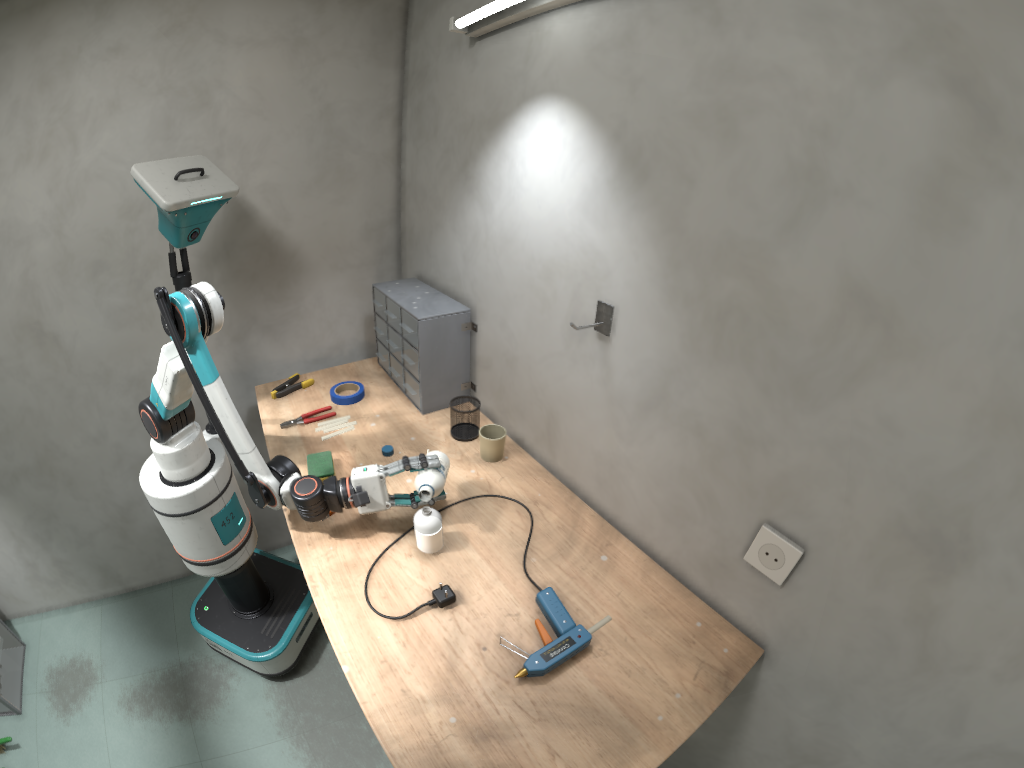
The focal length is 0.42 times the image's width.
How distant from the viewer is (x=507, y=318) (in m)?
1.053

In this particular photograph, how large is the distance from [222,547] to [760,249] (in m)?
1.438

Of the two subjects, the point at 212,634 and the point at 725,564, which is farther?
the point at 212,634

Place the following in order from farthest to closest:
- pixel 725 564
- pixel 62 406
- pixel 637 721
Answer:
pixel 62 406 → pixel 725 564 → pixel 637 721

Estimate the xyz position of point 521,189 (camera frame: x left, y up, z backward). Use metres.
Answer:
(-0.021, 0.427, -0.885)

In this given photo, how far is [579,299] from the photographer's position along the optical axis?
2.716ft

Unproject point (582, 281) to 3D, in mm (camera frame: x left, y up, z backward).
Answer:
(-136, 197, -808)

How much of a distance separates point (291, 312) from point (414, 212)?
55.7cm

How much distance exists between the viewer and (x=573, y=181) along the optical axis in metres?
0.754

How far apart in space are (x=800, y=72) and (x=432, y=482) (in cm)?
89.0

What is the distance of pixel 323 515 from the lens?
0.768 metres

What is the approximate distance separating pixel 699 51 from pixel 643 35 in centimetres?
11.7

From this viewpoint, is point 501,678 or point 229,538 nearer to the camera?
point 501,678

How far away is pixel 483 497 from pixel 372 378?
677 millimetres

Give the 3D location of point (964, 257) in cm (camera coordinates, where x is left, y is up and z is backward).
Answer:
(-49.7, 13.9, -27.1)

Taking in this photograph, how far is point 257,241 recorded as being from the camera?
120.4cm

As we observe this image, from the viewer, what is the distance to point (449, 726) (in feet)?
1.628

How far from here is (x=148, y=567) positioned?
1330 mm

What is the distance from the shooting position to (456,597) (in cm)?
71.6

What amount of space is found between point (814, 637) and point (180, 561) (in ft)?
7.313

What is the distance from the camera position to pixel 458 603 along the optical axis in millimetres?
705

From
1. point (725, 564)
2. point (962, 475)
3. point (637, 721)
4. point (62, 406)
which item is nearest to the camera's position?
point (962, 475)
